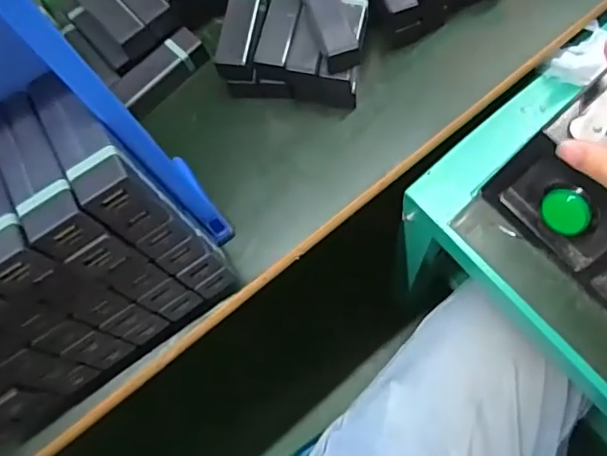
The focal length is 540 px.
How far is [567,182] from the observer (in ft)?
1.285

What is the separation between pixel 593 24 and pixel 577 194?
0.169 meters

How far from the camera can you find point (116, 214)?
277mm

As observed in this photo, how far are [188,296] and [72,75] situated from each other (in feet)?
0.558

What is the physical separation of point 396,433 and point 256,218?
0.221m

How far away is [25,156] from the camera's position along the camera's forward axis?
0.904 feet

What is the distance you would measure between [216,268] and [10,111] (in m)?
0.152

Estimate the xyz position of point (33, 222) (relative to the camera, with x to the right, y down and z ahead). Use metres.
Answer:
(-0.122, -0.006, 0.260)

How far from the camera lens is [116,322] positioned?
0.354m

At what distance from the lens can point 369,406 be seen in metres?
0.512

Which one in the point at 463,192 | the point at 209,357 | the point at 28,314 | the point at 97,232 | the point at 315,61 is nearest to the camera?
the point at 97,232

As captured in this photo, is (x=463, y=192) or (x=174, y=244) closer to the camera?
(x=174, y=244)

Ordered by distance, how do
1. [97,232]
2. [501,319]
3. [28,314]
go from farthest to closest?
[501,319], [28,314], [97,232]

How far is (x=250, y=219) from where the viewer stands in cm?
42.7

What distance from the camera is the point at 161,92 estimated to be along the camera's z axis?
44.8cm

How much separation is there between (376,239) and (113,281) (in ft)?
1.660

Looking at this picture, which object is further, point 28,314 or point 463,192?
point 463,192

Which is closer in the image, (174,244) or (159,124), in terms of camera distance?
(174,244)

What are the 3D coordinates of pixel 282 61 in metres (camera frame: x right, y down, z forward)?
(-0.015, -0.129, 0.396)

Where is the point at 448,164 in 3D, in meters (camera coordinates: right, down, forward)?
(0.129, -0.058, 0.457)

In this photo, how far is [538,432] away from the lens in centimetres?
50.1

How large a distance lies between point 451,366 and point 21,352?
331 millimetres

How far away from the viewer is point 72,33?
0.455m
